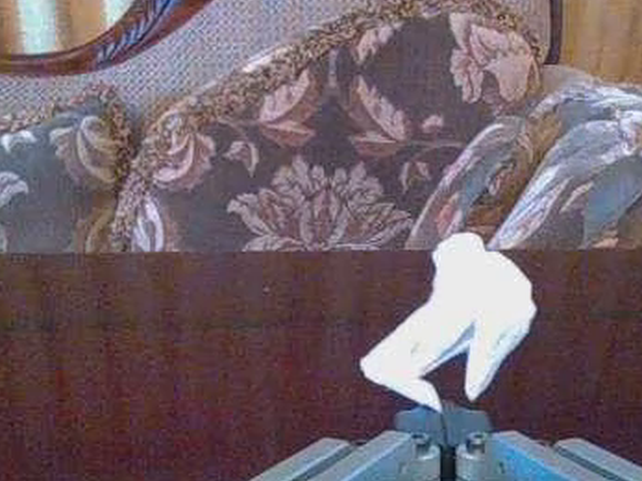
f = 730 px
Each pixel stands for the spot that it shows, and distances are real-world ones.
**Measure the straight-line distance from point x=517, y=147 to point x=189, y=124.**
566 millimetres or so.

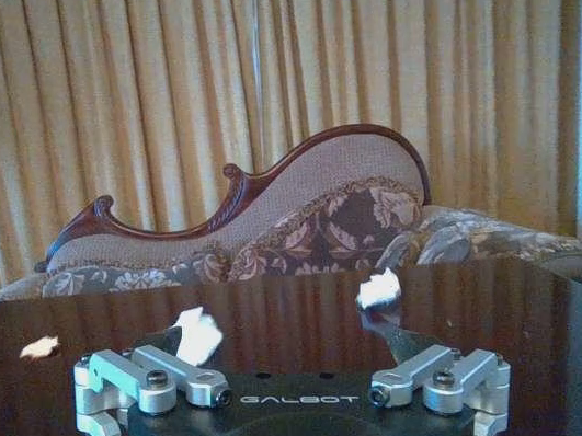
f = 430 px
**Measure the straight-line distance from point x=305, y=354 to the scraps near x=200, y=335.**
99 millimetres or so.

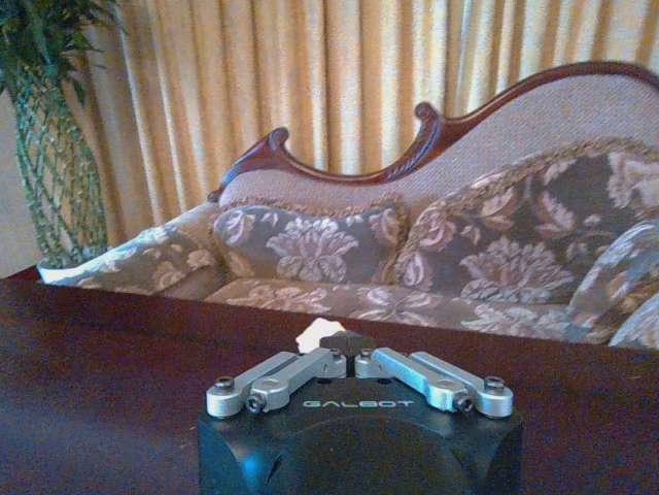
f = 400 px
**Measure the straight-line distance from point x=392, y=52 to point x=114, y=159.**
1725 millimetres or so.

